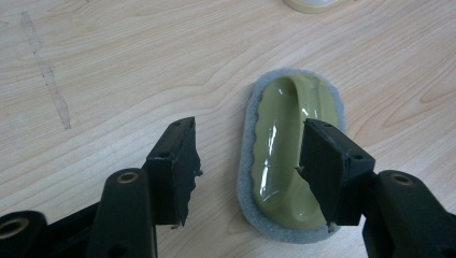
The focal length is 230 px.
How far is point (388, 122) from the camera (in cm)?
21.1
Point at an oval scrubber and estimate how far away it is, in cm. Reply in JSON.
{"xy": [295, 96], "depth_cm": 16.4}
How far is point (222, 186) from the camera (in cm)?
18.6
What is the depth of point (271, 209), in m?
0.15
